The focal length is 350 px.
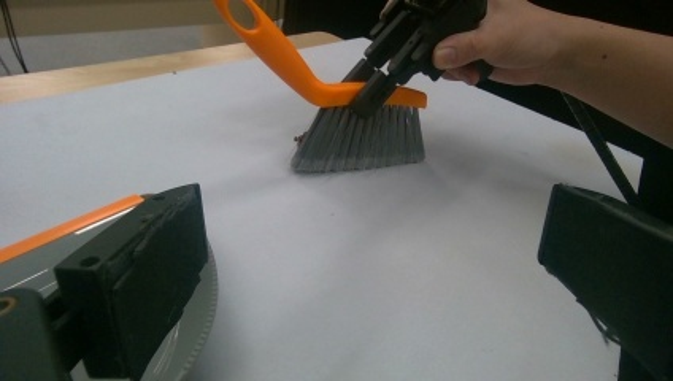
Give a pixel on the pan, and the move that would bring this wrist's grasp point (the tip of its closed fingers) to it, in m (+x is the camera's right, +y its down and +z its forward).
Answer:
(48,245), offset (-0.181, 0.031, 0.092)

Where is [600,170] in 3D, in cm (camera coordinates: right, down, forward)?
(33.4, -2.5, 43.2)

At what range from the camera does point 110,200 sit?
24.6cm

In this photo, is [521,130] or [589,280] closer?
[589,280]

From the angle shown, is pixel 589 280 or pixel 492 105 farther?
pixel 492 105

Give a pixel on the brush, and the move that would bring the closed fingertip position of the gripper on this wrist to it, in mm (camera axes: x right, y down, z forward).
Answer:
(357, 135), offset (9, -51, 199)

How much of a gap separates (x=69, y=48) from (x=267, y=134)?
4.588ft

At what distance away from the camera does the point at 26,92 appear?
0.355 meters

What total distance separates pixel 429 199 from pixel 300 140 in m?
0.132

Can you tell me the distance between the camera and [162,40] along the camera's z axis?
1.520 metres

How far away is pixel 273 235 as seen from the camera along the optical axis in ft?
0.822

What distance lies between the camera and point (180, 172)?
283mm

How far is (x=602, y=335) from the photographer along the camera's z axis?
0.237 m

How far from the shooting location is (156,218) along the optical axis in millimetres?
69

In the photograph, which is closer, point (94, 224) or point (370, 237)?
point (94, 224)

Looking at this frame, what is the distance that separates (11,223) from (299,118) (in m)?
0.257

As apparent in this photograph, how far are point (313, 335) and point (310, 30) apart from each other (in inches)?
56.71

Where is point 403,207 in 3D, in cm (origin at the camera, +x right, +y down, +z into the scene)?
(5.9, 1.5, 30.4)

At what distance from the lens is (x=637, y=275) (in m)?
0.066
